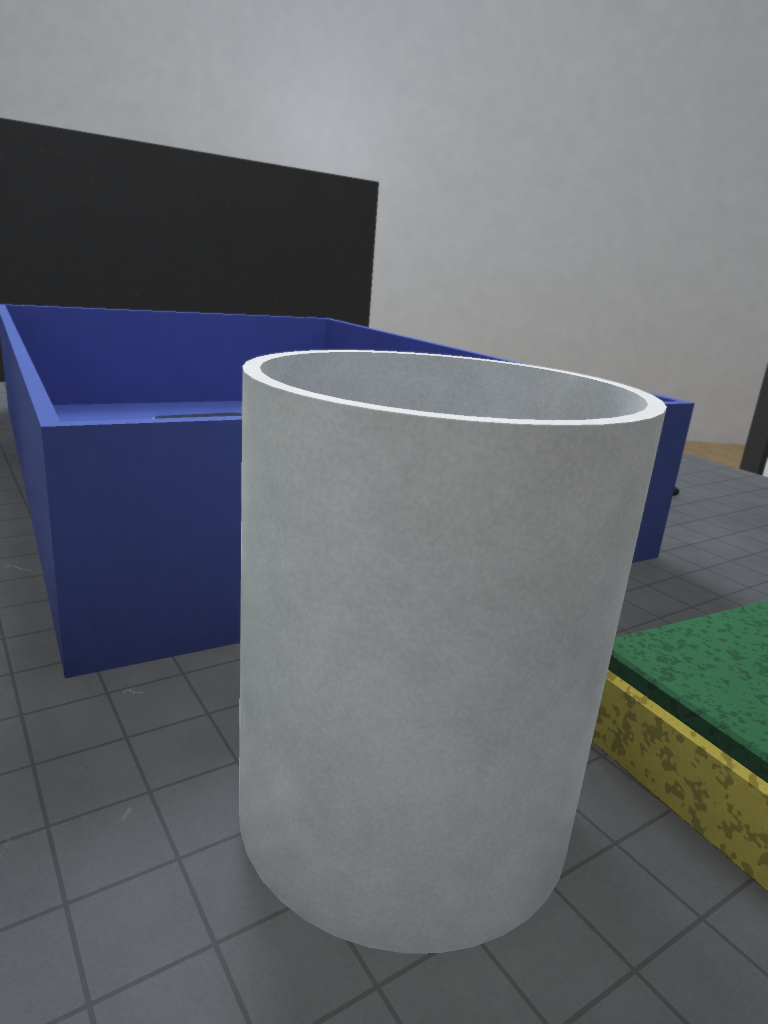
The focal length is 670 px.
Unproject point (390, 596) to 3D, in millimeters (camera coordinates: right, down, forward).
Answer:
(1, 13, 102)

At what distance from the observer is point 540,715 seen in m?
0.11

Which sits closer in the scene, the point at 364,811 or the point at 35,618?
the point at 364,811

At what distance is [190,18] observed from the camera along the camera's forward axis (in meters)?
3.15

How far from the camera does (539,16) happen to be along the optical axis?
10.588 ft

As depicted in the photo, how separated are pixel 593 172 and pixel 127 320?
3.60 meters

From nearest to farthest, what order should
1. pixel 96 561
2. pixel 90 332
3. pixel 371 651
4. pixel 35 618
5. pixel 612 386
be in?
pixel 371 651, pixel 612 386, pixel 96 561, pixel 35 618, pixel 90 332

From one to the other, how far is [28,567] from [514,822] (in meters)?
0.22

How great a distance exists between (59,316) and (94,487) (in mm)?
376

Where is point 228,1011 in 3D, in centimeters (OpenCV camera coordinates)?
(-2.6, 8.4, 11.3)

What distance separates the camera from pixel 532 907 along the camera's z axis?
0.13m

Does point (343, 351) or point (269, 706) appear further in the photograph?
point (343, 351)

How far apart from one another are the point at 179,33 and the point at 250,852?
12.901 feet

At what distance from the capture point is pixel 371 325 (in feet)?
12.05

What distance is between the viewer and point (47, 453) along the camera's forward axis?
0.17m

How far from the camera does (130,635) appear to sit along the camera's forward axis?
0.20 meters

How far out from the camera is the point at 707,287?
370.8cm
